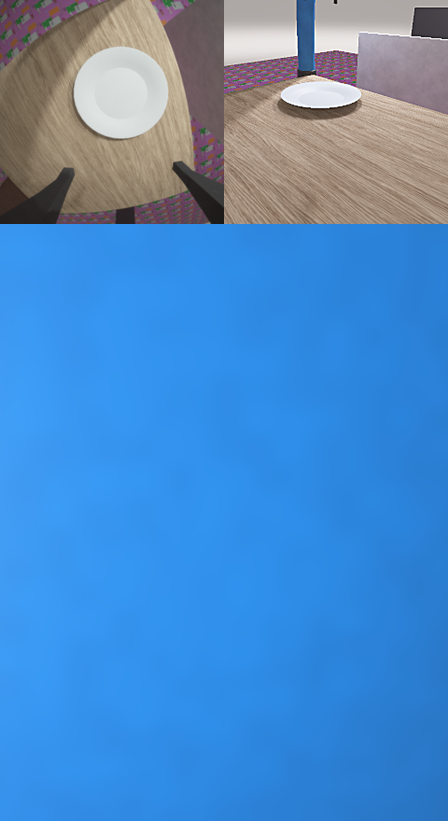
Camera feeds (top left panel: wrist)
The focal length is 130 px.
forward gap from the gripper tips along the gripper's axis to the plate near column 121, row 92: 27.8 centimeters
